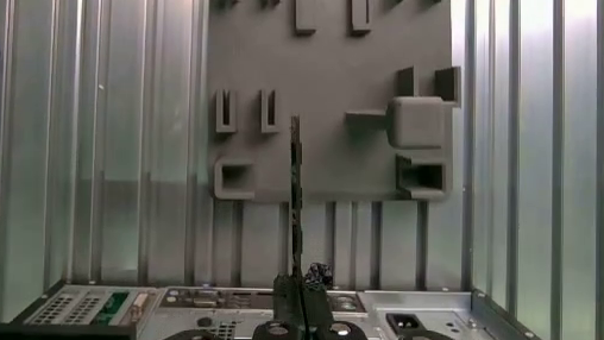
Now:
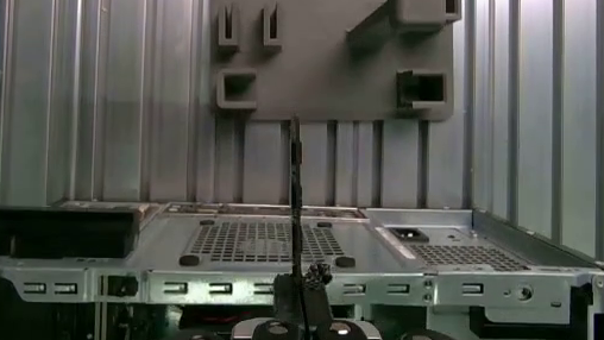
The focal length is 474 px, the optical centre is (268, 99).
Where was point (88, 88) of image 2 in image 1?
[85, 168]
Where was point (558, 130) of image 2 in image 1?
[557, 208]
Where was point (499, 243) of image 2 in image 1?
[499, 338]
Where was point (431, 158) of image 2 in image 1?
[429, 237]
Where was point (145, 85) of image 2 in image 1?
[143, 164]
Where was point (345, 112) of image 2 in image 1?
[344, 194]
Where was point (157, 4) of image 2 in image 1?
[154, 83]
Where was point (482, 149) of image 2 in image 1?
[481, 228]
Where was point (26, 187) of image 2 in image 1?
[24, 267]
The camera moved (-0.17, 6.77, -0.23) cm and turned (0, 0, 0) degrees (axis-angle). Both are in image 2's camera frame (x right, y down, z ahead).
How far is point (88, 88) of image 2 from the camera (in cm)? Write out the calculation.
Match in image 1: (85, 168)
Lens distortion: small
Corrected for the turn = (85, 168) rotated by (0, 0, 0) degrees = (85, 168)
Shift in y = 168 - 88 = 80 px
Pixels from centre = 168 - 99 = 69 px
Depth = (focal length · move down - pixels from centre · move ahead) / shift = (474 · 6.77 - 69 · (-0.23)) / 80 = (3208.98 - (-15.87)) / 80 = 3224.85 / 80 = 40.3 cm
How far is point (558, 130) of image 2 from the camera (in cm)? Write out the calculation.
Match in image 1: (557, 208)
Lens distortion: small
Corrected for the turn = (557, 208) rotated by (0, 0, 0) degrees = (557, 208)
Shift in y = 208 - 130 = 78 px
Pixels from centre = 208 - 99 = 109 px
Depth = (focal length · move down - pixels from centre · move ahead) / shift = (474 · 6.77 - 109 · (-0.23)) / 78 = (3208.98 - (-25.07)) / 78 = 3234.05 / 78 = 41.5 cm
